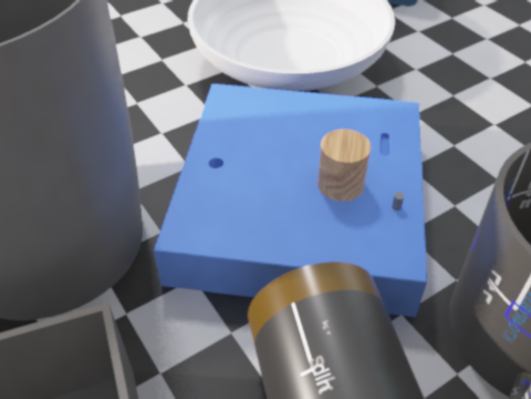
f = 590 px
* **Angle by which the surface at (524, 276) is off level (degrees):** 90°
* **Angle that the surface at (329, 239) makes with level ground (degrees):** 0°
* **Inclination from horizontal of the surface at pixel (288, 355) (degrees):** 43°
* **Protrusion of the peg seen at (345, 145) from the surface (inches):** 1.1 inches
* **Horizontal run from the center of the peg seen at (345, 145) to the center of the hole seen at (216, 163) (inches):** 2.8 inches
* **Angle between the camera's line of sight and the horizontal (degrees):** 47°
